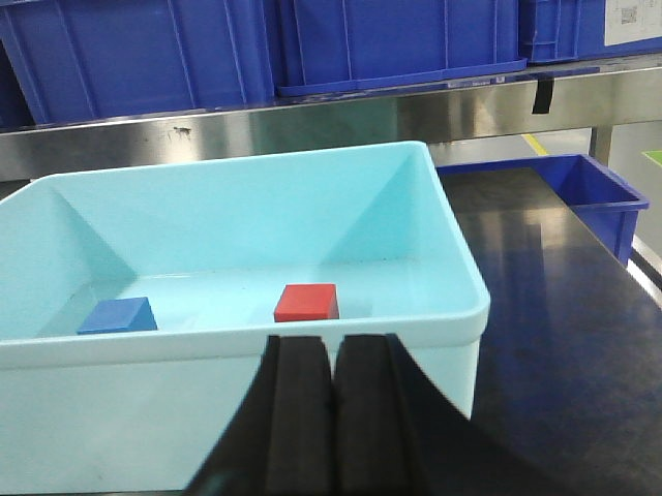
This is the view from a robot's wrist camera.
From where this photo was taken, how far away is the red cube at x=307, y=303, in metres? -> 0.322 m
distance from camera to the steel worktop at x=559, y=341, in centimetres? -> 32.2 cm
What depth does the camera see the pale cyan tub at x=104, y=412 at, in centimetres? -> 22.6 cm
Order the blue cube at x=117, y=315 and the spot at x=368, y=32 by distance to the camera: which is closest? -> the blue cube at x=117, y=315
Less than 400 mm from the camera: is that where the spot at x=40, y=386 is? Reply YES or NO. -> YES
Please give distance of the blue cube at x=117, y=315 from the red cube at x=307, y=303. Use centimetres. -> 12.7 cm
